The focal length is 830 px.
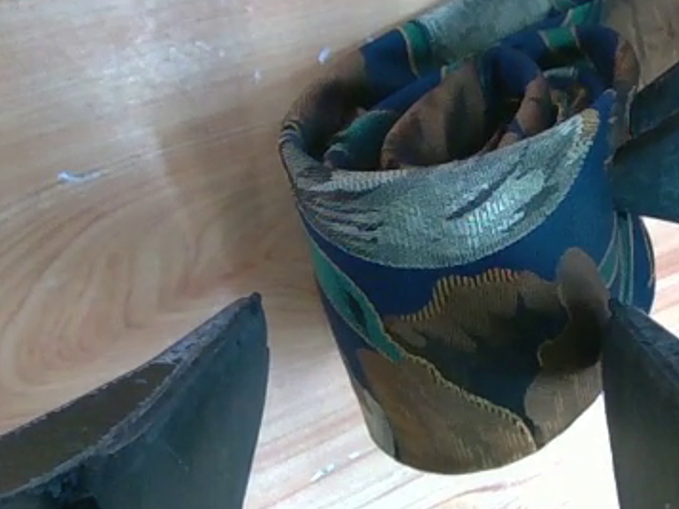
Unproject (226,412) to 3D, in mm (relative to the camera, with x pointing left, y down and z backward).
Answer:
(16, 23, -124)

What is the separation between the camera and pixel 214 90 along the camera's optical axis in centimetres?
15.8

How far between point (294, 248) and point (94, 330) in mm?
42

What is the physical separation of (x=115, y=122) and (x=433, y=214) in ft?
0.204

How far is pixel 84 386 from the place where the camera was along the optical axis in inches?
6.31

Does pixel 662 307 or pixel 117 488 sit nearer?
pixel 117 488

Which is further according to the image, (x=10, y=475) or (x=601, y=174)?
(x=601, y=174)

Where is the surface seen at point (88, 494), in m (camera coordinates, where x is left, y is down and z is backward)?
(0.022, 0.021, -0.077)

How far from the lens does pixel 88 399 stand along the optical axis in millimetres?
103

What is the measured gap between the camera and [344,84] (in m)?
0.169

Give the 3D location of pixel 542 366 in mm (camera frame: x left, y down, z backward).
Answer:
(-34, 19, -136)

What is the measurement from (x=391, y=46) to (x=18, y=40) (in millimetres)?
71

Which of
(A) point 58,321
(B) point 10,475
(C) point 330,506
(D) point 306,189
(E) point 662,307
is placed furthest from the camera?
(E) point 662,307

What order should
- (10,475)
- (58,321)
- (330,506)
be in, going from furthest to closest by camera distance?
1. (330,506)
2. (58,321)
3. (10,475)

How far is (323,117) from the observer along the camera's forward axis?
0.541ft

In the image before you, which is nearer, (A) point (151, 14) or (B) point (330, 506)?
(A) point (151, 14)

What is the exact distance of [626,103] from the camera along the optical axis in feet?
0.511

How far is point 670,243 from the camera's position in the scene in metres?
0.237

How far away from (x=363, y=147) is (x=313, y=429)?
72mm

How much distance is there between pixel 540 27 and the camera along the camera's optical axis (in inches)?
7.37

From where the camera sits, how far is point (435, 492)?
212mm

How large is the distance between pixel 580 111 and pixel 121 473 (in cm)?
9.0

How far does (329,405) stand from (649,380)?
8.9cm
